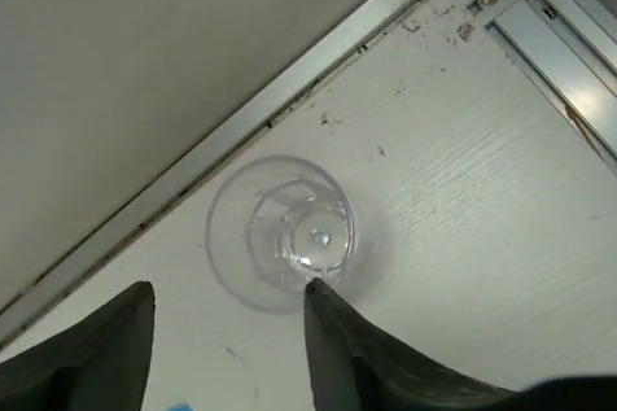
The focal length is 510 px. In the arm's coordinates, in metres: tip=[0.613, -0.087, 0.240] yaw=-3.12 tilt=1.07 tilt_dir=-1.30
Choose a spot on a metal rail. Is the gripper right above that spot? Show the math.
Metal rail: pixel (581, 55)
Going straight down, the gripper lands at: (374, 293)
Error right in the image ≈ 0.129 m
Error up in the image ≈ 0.137 m
Image right, in the arm's axes = (cos(yaw), sin(yaw)) = (cos(-3.12), sin(-3.12)) = (-1.000, -0.022)
Image up, in the arm's axes = (-sin(yaw), cos(yaw)) = (0.022, -1.000)
Move = error right × image right + error up × image up = 0.129 × (-1.000, -0.022) + 0.137 × (0.022, -1.000) = (-0.126, -0.140) m
Goal = tip + move = (0.613, -0.087) + (-0.126, -0.140) = (0.487, -0.227) m
Distance to move = √((-0.126)² + (-0.140)²) = 0.188 m
Lined up (within 0.02 m)? 0.188 ≥ 0.02, so no
